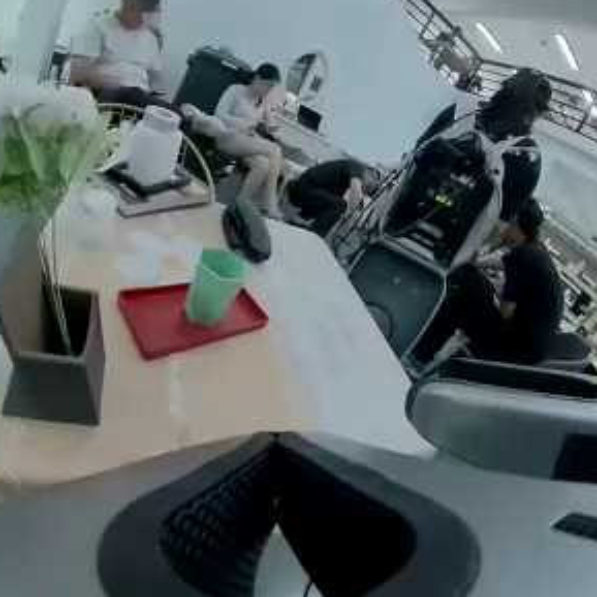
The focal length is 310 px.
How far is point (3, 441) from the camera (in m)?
0.20
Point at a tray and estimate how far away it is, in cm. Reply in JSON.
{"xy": [168, 325], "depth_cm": 38.3}
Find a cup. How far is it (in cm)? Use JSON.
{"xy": [217, 286], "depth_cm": 37.2}
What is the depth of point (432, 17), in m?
3.51
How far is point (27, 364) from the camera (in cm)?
18.5
